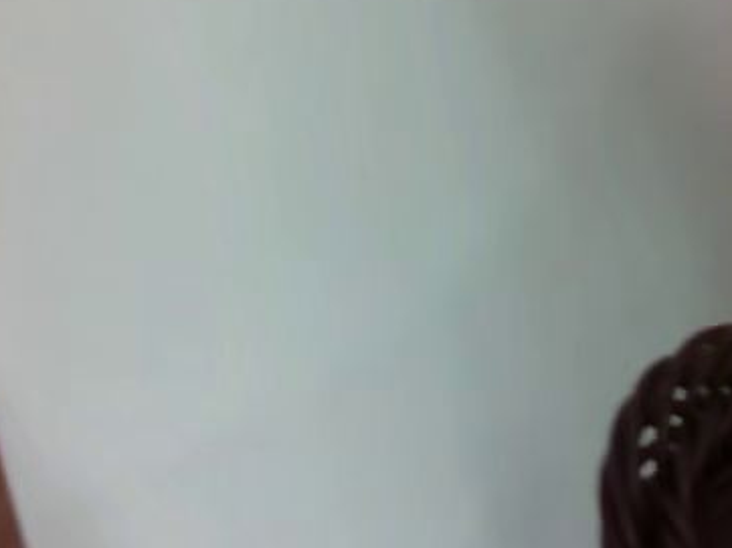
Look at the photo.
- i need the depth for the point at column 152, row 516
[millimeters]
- Around 304 millimeters.
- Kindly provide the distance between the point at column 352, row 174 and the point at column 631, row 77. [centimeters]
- About 8.0 centimeters apart.
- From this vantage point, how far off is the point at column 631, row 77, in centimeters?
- I'd say 32.7 centimeters.
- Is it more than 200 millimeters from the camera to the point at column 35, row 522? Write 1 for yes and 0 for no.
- 1
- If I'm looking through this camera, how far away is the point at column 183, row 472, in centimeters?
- 30.6 centimeters or so.
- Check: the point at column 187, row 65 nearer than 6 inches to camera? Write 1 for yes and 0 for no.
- 0
